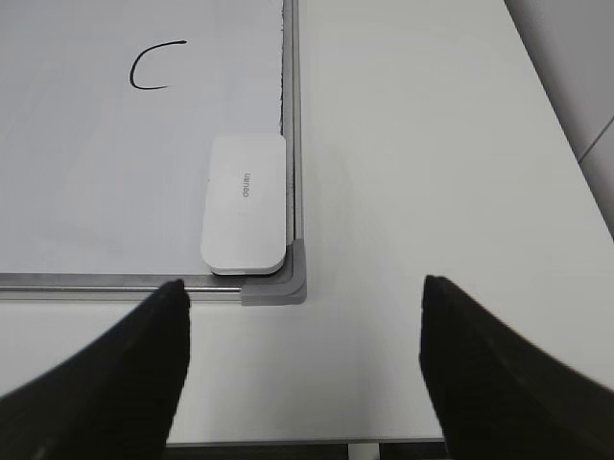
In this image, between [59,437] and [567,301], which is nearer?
[59,437]

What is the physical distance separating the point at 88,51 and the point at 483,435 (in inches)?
20.34

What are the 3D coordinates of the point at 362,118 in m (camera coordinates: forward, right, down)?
(0.458, 0.052, -0.092)

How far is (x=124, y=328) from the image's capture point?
0.093 metres

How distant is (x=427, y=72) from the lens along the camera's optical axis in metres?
0.503

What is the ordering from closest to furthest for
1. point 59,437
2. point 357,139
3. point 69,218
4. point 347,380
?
point 59,437 < point 347,380 < point 69,218 < point 357,139

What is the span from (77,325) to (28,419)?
0.953ft

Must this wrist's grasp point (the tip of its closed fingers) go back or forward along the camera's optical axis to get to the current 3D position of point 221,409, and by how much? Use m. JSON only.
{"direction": "forward", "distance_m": 0.178}

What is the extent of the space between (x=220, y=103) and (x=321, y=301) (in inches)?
8.67

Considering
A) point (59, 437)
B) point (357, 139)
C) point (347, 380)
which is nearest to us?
point (59, 437)

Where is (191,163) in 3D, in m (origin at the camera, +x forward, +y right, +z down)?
(0.406, -0.101, -0.042)

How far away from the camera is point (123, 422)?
7.9cm

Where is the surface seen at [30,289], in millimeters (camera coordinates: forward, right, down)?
(327, -192, 53)

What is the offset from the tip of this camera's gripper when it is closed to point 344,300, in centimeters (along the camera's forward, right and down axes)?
(22.6, 2.7, 3.9)

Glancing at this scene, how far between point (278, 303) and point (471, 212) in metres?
0.183

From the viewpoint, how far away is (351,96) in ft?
1.560

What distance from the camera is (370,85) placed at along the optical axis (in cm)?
48.7

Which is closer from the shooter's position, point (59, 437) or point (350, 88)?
point (59, 437)

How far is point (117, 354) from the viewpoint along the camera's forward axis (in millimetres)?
84

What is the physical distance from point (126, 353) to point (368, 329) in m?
0.268

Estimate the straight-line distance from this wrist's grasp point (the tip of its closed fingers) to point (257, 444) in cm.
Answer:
20.8

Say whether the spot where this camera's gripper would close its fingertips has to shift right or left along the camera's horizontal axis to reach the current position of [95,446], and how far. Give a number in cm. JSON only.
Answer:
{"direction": "left", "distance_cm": 3.0}

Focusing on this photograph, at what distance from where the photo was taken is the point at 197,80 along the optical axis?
467mm

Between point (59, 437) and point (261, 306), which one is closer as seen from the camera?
point (59, 437)

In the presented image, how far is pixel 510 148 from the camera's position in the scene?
17.55 inches

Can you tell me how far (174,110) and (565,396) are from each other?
42.4 centimetres

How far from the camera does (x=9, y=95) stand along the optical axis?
443 millimetres
